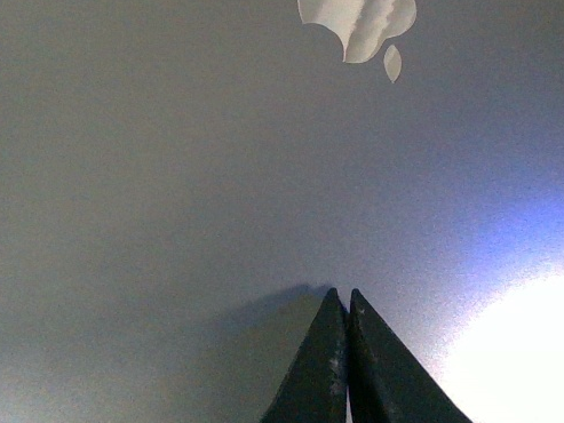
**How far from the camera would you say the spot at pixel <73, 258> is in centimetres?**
10.3 cm.

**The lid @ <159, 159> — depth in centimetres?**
10.6 cm.

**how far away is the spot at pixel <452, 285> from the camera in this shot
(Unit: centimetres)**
10.3 cm.

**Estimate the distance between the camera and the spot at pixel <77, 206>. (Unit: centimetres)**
10.4 cm.

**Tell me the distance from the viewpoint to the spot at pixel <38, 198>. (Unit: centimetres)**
10.4 cm.

